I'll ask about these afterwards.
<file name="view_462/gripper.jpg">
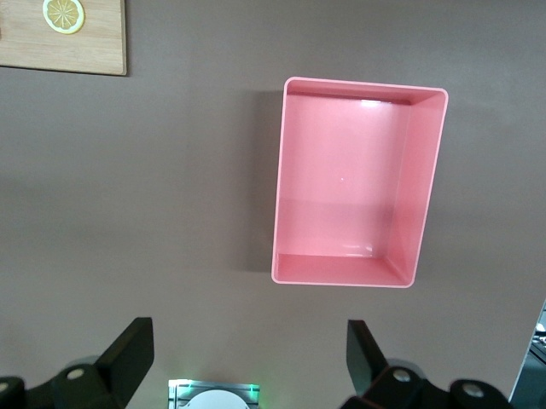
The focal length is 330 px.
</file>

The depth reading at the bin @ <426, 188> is 52.2 centimetres.
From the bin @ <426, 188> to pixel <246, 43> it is 37.3 centimetres.
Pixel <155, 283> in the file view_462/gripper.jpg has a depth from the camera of 64.1 centimetres.
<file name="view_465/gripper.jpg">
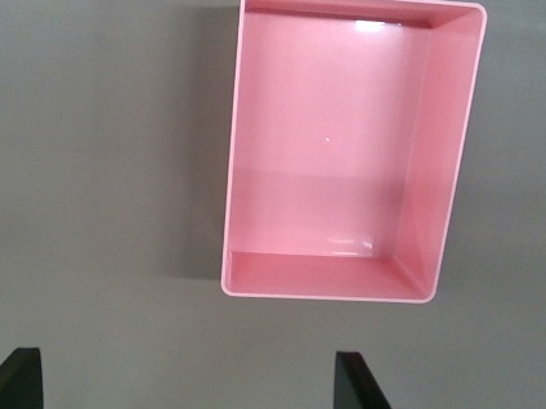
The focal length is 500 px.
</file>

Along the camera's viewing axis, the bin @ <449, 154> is 55.0 centimetres out.
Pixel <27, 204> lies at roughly 58.5 centimetres from the camera.
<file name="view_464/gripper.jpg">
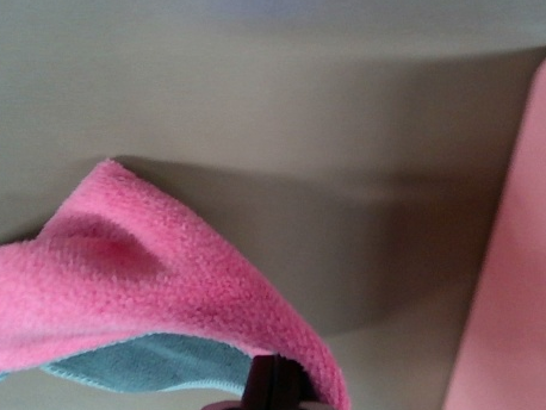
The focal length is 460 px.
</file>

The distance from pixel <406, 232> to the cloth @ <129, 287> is 12.5 centimetres.
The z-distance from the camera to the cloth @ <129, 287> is 17.0 centimetres.
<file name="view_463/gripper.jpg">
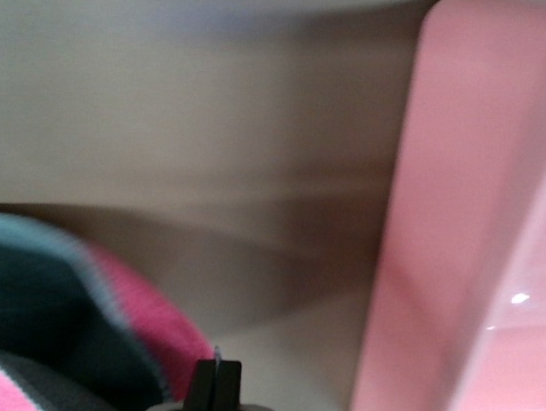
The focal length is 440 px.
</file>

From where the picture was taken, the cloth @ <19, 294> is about 21.7 centimetres away.
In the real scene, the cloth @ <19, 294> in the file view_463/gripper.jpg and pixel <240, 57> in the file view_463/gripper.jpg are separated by 16.1 centimetres, point to point.
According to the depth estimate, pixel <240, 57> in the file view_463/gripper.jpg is 18.2 centimetres from the camera.
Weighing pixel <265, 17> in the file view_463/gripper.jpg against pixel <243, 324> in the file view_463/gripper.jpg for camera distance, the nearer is pixel <265, 17> in the file view_463/gripper.jpg.
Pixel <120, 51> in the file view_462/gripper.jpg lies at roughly 52.4 centimetres from the camera.
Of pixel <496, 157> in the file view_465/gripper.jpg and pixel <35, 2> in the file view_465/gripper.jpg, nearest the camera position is pixel <35, 2> in the file view_465/gripper.jpg.
